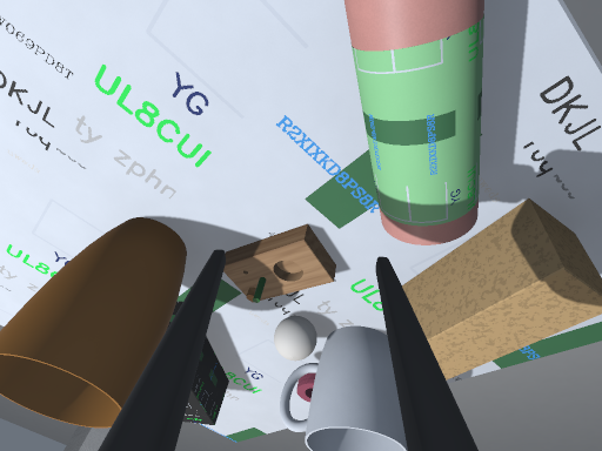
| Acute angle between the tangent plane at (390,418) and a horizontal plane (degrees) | 89 |
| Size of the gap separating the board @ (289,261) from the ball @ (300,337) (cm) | 3.8 |
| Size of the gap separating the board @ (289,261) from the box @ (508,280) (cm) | 5.8 |
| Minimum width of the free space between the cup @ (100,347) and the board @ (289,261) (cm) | 3.2 |
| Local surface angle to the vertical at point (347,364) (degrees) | 4 |
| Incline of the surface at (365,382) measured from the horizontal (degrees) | 88 |
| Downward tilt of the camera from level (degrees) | 49 |
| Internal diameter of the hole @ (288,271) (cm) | 2.5 |
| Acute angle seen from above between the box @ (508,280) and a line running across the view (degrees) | 57 |
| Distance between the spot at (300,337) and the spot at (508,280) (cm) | 19.0 |
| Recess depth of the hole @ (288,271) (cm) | 1.0 |
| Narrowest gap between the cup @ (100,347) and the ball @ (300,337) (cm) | 10.0 |
